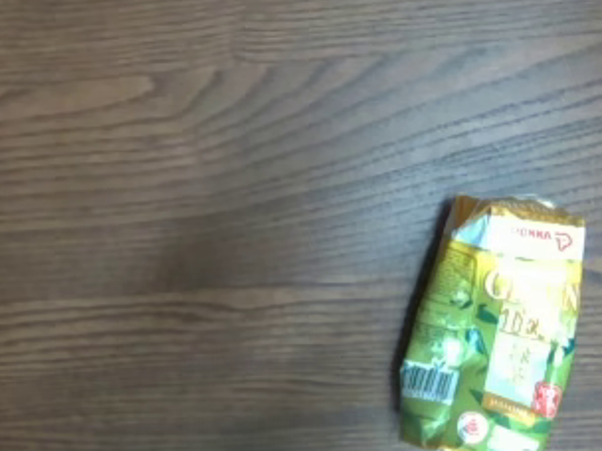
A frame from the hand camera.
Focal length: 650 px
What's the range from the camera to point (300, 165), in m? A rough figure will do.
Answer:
About 0.36 m
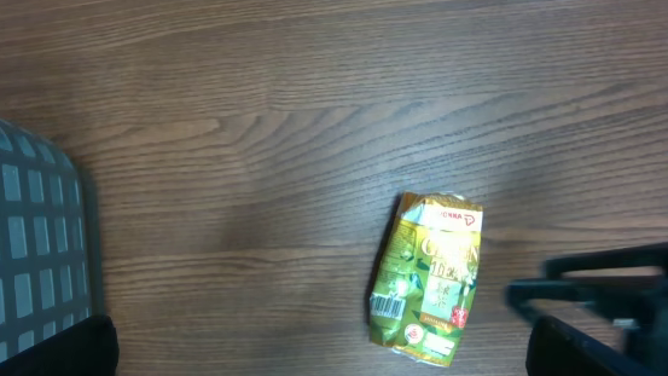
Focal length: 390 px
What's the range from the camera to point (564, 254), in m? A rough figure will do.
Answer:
About 0.35 m
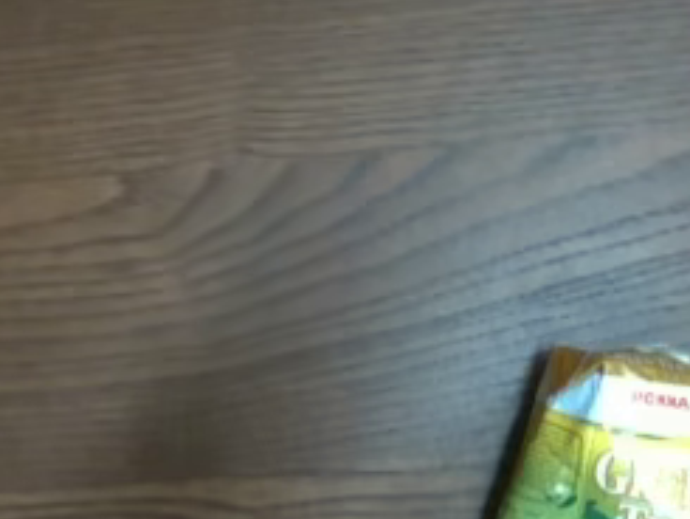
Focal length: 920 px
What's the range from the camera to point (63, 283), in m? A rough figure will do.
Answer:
About 0.37 m
